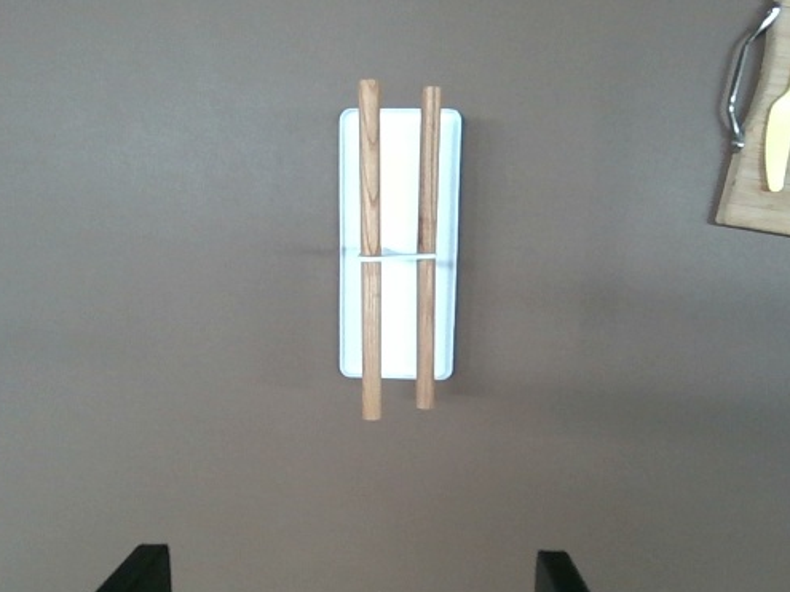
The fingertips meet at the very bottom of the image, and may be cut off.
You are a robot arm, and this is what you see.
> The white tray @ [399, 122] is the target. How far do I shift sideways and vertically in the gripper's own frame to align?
16mm to the right, then 226mm up
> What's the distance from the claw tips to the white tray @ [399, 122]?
446mm
